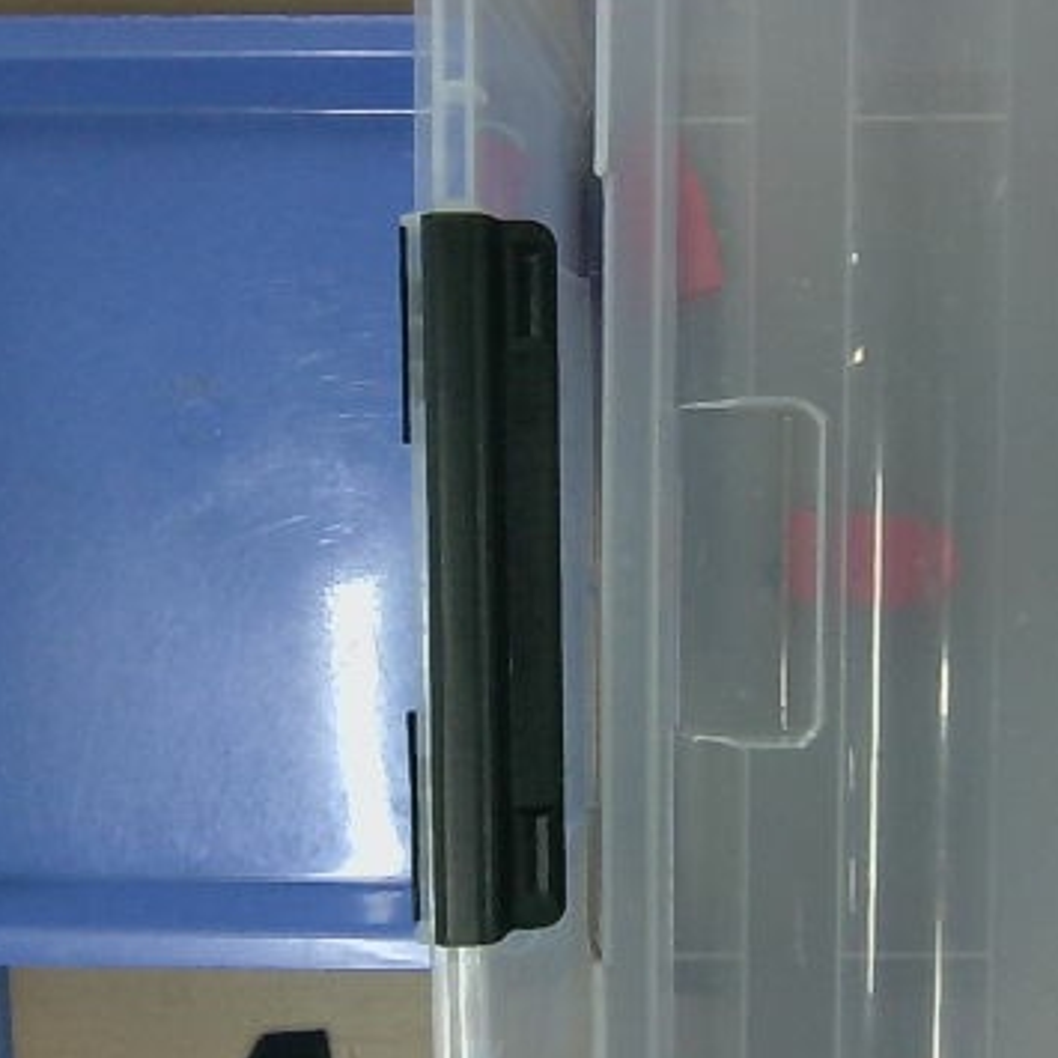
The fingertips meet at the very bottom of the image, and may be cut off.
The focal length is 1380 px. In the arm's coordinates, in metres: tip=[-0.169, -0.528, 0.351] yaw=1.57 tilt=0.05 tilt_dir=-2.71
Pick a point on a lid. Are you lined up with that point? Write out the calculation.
Lid: pixel (108, 466)
Where the gripper would land: (711, 641)
Gap right in the picture ≈ -0.222 m
Gap up in the picture ≈ 0.067 m
Picture right, in the arm's axes = (cos(yaw), sin(yaw)) = (cos(1.57), sin(1.57)) = (0.001, 1.000)
Picture up, in the arm's axes = (-sin(yaw), cos(yaw)) = (-1.000, 0.001)
Move = gap right × picture right + gap up × picture up = -0.222 × (0.001, 1.000) + 0.067 × (-1.000, 0.001) = (-0.067, -0.222) m
Target = tip + move = (-0.169, -0.528) + (-0.067, -0.222) = (-0.236, -0.750) m
Distance to move = √((-0.067)² + (-0.222)²) = 0.232 m
Lined up (within 0.02 m)? 0.232 ≥ 0.02, so no
